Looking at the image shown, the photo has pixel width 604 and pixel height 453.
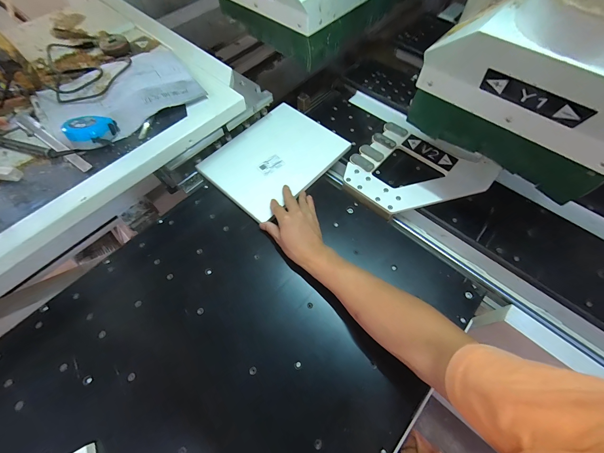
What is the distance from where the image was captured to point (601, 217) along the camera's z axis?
55.8 cm

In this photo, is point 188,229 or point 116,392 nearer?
point 116,392

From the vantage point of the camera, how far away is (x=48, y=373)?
433 mm

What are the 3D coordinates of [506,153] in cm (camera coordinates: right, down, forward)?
(36.2, -12.9, 46.4)

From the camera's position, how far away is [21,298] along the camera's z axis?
795 millimetres

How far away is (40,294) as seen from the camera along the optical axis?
2.758 ft

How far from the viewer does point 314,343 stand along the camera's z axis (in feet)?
1.49

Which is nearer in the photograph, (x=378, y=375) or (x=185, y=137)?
(x=378, y=375)

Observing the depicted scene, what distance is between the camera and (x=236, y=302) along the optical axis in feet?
1.59

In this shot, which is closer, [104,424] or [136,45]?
[104,424]

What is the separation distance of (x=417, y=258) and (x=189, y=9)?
1393 mm

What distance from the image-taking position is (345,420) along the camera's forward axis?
1.319 ft

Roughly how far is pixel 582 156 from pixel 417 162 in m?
0.29

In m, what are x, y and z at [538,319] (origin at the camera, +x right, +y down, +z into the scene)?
(0.440, 0.173, 0.488)

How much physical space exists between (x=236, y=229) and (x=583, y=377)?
1.702ft

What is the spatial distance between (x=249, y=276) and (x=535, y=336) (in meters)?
0.52

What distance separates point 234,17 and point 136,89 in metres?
0.37

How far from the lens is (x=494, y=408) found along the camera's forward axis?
24.4cm

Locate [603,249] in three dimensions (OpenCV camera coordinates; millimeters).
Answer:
(591, 45, 516)

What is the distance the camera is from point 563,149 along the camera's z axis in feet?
1.30

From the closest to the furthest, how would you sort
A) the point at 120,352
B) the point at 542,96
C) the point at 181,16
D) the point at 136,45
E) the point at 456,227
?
the point at 542,96
the point at 120,352
the point at 456,227
the point at 136,45
the point at 181,16

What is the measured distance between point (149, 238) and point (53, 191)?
0.17 metres

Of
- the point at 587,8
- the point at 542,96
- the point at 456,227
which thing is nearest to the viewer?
the point at 587,8
